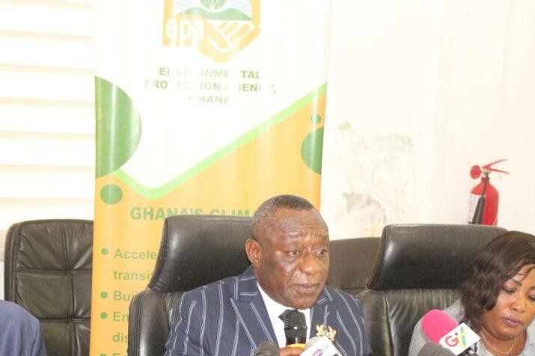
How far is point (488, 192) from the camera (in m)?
4.789
